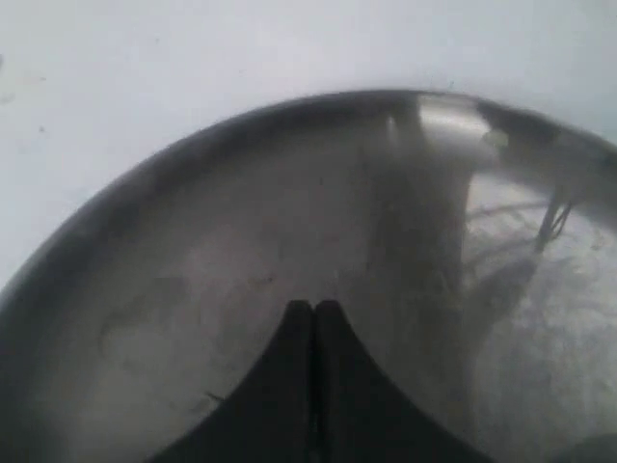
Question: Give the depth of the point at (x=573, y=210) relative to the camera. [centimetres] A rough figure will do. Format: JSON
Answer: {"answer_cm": 17}

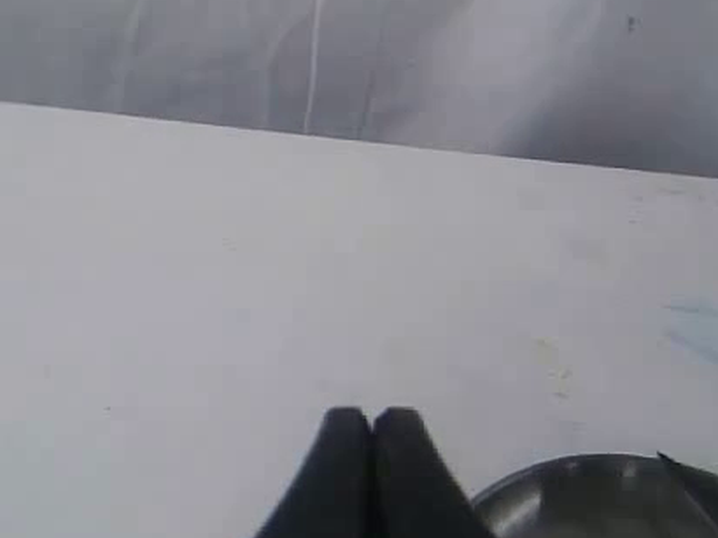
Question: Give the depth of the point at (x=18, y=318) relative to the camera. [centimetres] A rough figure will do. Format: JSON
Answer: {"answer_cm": 47}

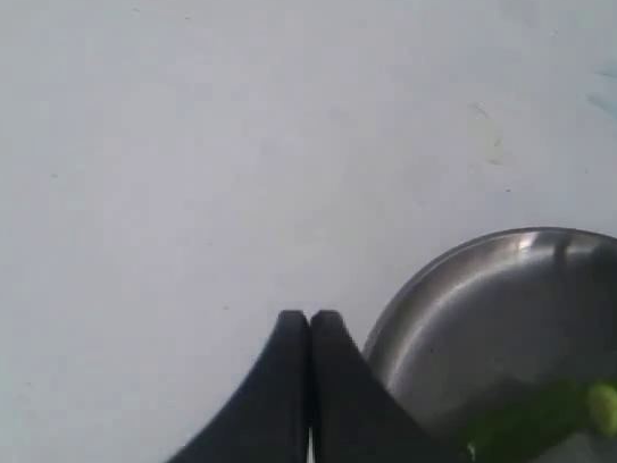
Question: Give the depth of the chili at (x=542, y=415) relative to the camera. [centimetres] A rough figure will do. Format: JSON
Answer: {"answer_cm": 27}

